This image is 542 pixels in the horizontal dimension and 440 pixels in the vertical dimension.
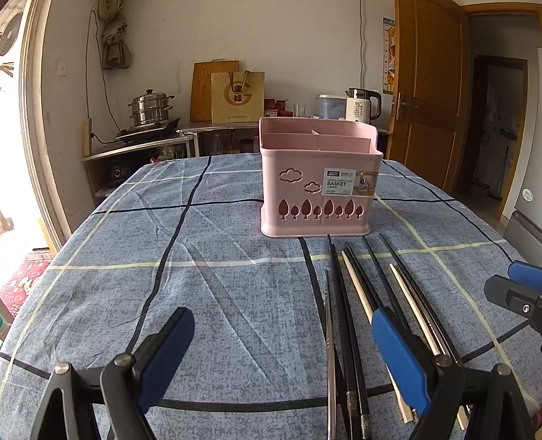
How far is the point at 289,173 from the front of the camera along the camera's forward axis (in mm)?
268

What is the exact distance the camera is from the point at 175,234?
1.008 feet

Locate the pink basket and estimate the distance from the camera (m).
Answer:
(319, 192), 0.280 m

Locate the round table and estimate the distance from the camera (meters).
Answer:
(88, 287), 0.212 meters

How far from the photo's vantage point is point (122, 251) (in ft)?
0.896

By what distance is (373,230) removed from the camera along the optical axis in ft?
1.033

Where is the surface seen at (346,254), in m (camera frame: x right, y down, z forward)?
(0.086, 0.039, 0.266)

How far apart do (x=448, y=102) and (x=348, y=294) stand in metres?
1.788

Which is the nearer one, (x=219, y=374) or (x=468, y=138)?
(x=219, y=374)

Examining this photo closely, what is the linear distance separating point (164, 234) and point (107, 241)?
3.72 inches

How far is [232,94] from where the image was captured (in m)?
1.265

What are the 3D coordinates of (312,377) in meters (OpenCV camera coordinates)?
(0.028, 0.109, 0.141)

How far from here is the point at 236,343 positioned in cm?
16.8

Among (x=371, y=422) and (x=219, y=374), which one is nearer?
(x=371, y=422)

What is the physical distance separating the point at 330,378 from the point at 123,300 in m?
0.203

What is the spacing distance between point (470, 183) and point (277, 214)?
3.458 metres

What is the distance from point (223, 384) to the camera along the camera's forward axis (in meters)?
0.136

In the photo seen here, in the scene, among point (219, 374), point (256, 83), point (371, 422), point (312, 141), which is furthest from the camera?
point (256, 83)

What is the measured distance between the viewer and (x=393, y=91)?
3.872 ft
